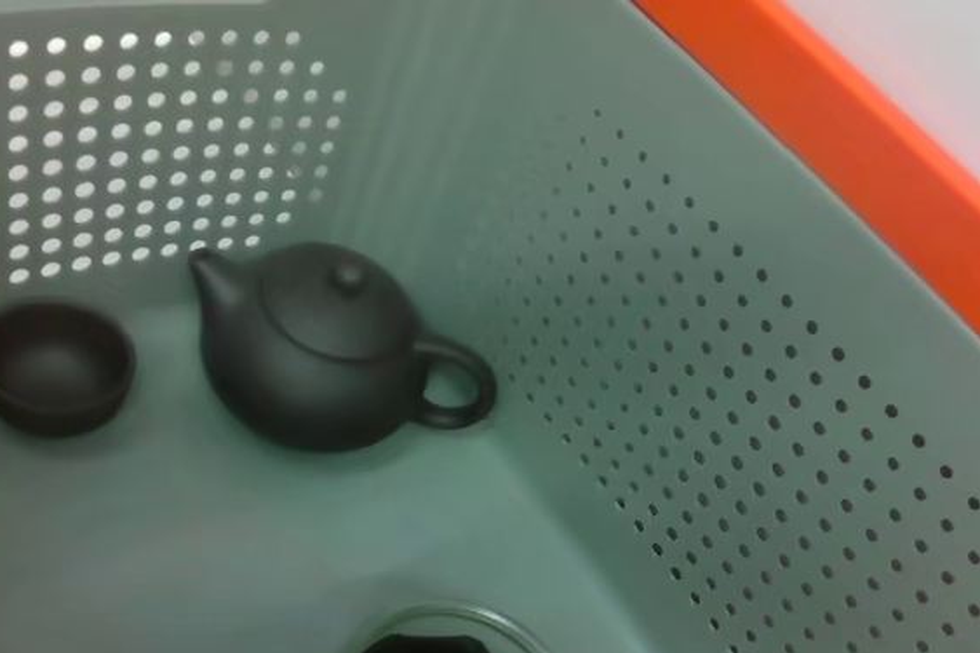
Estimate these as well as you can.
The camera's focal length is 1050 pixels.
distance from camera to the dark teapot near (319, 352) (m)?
Roughly 0.345 metres.
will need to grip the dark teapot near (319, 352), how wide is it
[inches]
The dark teapot near (319, 352): about 3.4 inches.
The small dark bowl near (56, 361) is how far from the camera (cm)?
Its depth is about 34.0 centimetres.
